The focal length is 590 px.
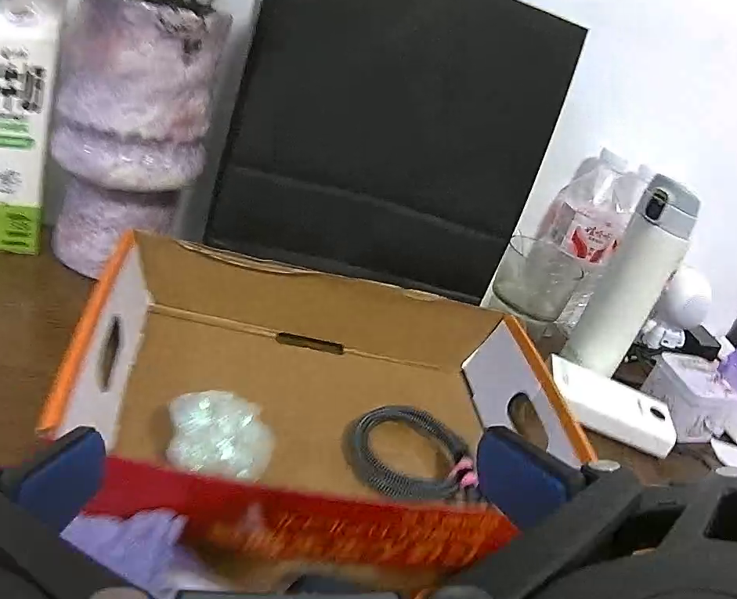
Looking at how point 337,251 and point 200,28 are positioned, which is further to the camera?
point 337,251

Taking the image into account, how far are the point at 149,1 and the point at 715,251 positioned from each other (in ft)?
2.531

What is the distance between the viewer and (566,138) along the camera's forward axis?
61.0 centimetres

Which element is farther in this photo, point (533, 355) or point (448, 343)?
point (448, 343)

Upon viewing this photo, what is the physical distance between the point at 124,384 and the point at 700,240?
0.734 m

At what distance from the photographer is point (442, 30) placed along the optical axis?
0.433 m

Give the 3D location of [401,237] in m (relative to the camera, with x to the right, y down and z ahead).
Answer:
(0.029, -0.053, 0.506)

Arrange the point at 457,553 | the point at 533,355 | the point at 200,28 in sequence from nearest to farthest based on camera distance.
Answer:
the point at 457,553, the point at 200,28, the point at 533,355

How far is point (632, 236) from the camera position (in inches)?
20.95

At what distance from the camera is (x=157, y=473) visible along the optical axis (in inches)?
9.65

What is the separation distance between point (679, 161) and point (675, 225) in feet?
0.660

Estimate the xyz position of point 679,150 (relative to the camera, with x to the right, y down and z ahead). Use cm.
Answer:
(39.3, -18.0, 64.1)

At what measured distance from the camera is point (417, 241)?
0.509 metres

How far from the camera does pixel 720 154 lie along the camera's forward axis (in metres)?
0.656

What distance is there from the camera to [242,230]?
1.550 ft

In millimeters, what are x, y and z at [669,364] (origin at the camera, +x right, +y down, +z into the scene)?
(330, 70, 576)

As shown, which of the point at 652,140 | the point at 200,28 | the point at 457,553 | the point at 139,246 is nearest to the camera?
the point at 457,553

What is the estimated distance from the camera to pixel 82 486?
115mm

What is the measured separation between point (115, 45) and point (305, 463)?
32.5cm

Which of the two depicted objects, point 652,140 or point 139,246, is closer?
point 139,246

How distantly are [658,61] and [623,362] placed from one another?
14.26 inches

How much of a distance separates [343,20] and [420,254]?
21.0 cm

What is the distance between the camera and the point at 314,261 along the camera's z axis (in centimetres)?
49.9
